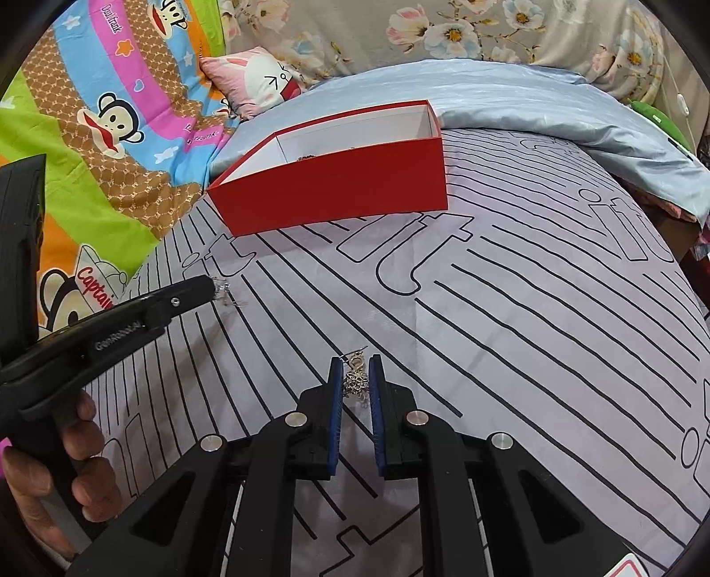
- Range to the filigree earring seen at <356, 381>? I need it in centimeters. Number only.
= 13.8
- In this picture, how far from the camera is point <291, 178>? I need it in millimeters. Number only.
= 213
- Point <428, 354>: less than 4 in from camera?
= no
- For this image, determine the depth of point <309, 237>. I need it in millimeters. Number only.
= 238
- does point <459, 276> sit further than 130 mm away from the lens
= yes
